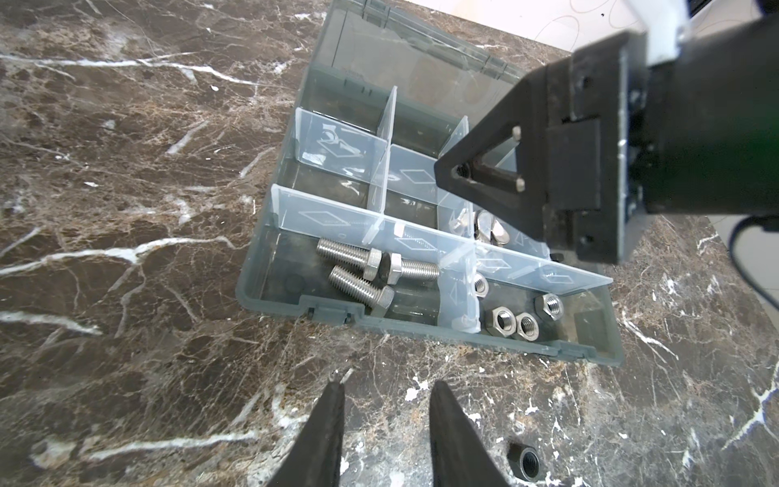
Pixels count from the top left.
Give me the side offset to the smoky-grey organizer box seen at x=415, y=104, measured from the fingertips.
3.1 cm right
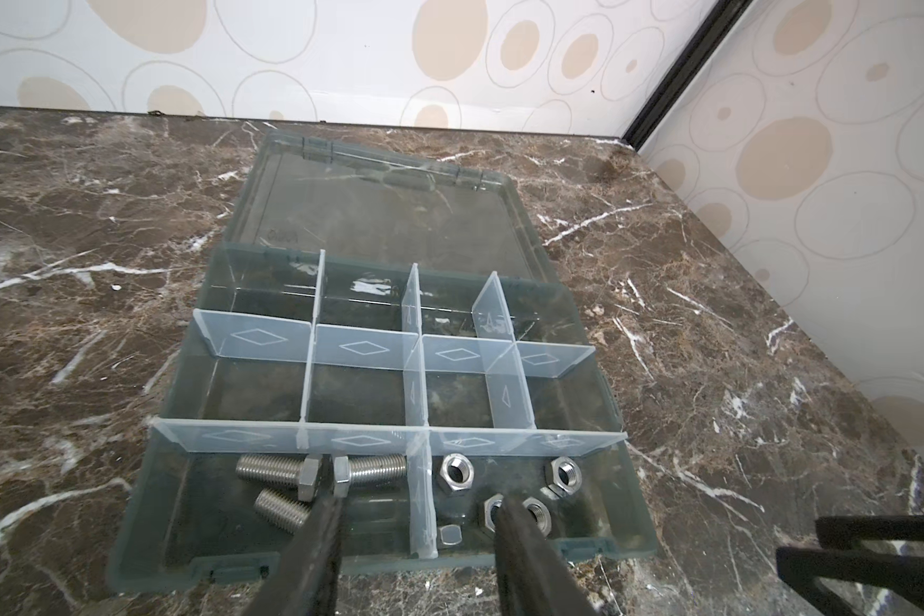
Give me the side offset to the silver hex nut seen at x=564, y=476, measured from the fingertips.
11.5 cm right
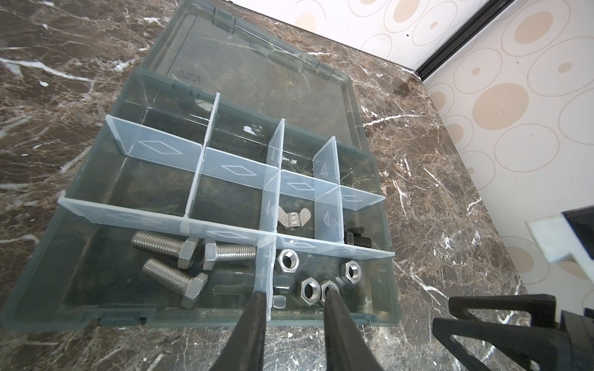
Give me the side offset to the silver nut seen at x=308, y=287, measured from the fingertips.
1.7 cm right
